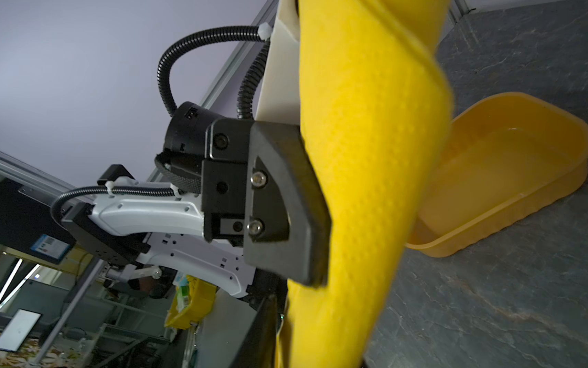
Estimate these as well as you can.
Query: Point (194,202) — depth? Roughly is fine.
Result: 29cm
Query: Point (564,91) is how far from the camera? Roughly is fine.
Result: 33cm
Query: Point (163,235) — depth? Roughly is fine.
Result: 37cm
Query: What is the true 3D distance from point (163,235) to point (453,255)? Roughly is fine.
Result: 44cm
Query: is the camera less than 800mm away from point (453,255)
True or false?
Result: true
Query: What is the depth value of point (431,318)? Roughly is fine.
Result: 33cm
